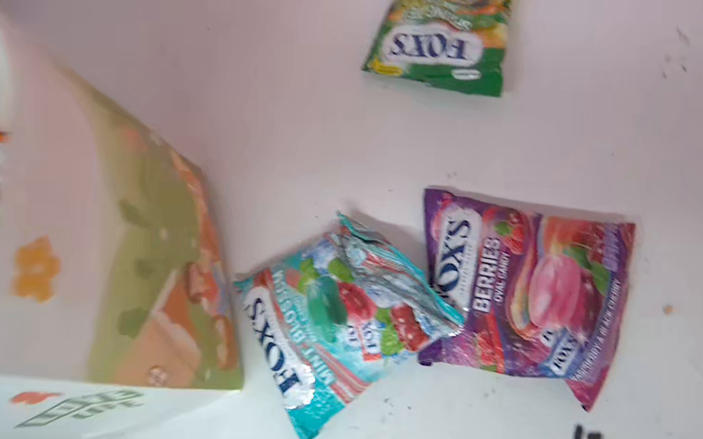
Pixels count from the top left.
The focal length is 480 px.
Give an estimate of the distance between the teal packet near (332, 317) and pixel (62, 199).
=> about 19.7 cm
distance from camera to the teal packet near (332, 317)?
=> about 35.4 cm
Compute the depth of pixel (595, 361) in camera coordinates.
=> about 32.5 cm
